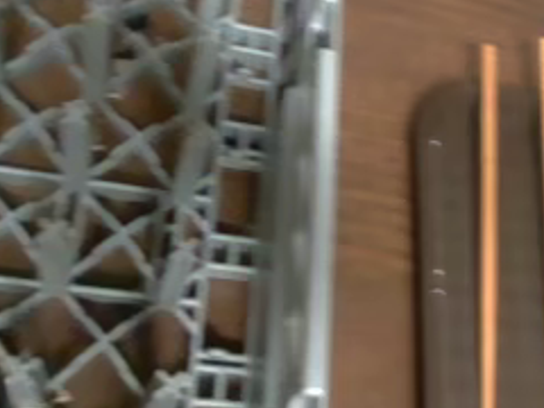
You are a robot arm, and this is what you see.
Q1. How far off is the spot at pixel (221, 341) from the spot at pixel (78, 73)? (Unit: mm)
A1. 165

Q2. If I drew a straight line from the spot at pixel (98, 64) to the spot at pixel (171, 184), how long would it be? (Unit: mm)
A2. 72

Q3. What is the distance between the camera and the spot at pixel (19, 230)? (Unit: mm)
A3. 370

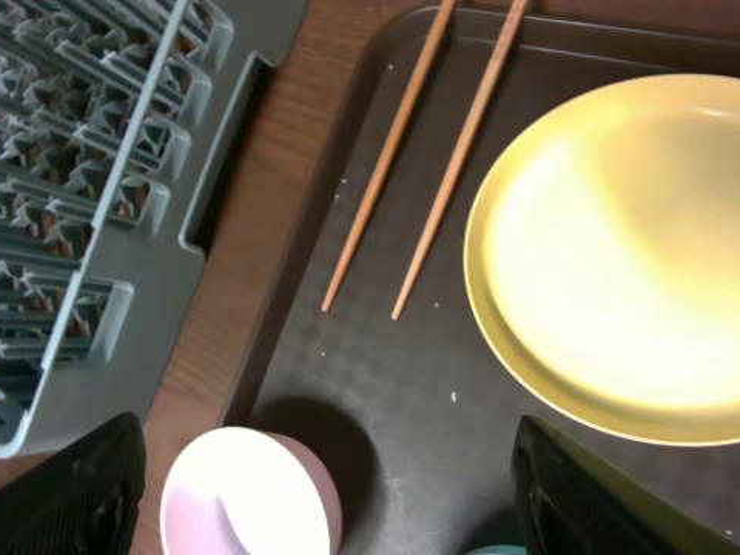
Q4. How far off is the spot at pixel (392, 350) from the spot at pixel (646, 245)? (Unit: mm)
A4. 151

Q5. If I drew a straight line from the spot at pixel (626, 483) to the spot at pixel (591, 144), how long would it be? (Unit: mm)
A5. 256

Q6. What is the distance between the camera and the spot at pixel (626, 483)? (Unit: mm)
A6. 72

